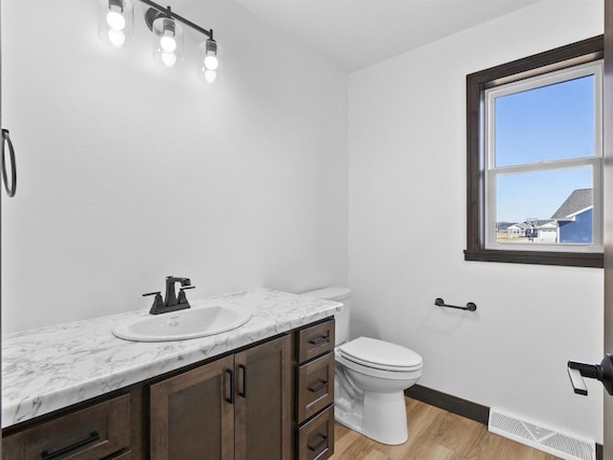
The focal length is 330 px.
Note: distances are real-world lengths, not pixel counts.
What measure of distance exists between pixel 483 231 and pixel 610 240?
1612 millimetres

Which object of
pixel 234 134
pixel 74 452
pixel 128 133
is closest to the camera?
pixel 74 452

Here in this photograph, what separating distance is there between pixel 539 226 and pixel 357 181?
1.24 m

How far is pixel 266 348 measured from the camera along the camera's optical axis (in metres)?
1.30

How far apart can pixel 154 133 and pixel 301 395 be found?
1.36 meters

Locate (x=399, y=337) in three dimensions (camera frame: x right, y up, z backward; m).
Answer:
(0.68, -0.79, -2.46)

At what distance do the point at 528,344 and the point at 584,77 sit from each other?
1544mm

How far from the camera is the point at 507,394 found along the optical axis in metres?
2.05

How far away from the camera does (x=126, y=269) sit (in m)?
1.42

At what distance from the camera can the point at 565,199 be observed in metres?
1.96

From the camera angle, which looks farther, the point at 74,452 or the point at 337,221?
the point at 337,221

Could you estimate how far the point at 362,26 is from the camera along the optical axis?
212 centimetres

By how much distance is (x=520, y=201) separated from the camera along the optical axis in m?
2.11

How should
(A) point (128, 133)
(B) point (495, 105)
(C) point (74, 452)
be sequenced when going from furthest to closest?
(B) point (495, 105)
(A) point (128, 133)
(C) point (74, 452)

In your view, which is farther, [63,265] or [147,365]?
[63,265]

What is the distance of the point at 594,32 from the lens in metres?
1.77

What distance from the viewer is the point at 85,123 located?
1.30 metres

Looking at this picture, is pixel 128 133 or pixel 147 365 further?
pixel 128 133

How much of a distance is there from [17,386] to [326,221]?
78.4 inches

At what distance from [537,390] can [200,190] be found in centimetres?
220

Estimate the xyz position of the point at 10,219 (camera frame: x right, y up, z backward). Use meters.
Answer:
(-1.04, 0.04, -1.13)

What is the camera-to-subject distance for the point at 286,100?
2.19m

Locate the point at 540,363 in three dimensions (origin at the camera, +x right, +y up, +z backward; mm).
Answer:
(1336, -764, -1944)
